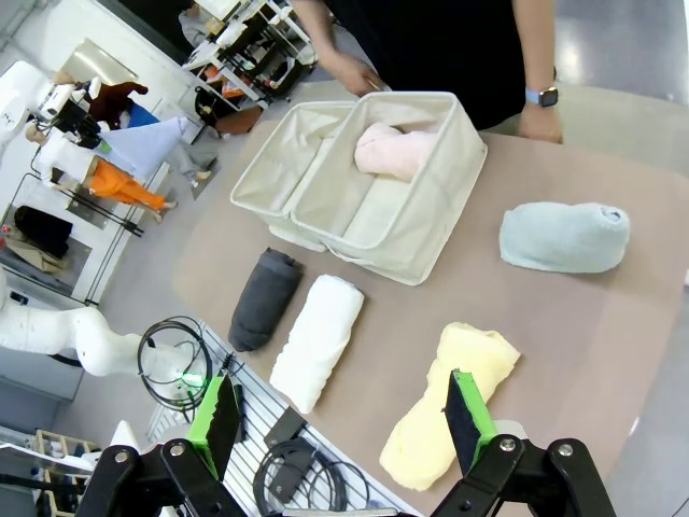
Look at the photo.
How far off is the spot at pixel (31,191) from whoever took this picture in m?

about 3.10 metres

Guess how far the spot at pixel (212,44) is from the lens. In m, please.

about 2.88 metres

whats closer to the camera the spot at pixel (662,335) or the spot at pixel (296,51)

the spot at pixel (662,335)

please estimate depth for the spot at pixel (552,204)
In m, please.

about 0.43 metres

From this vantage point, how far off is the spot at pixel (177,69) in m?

about 3.59 metres

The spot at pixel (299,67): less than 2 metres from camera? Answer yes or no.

no

